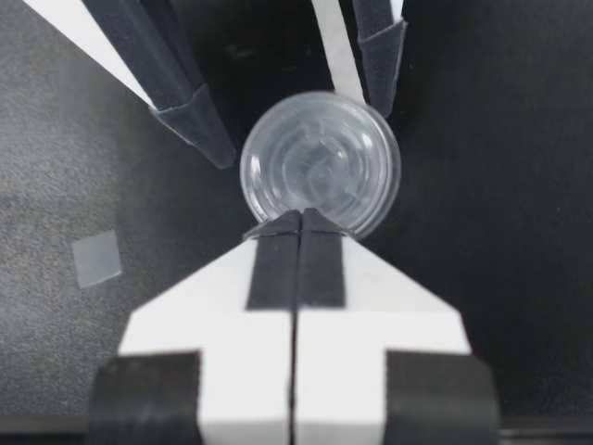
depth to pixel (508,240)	18.0 cm
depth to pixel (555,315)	17.5 cm
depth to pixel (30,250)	22.1 cm
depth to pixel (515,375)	17.6 cm
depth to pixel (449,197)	18.5 cm
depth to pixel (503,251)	18.0 cm
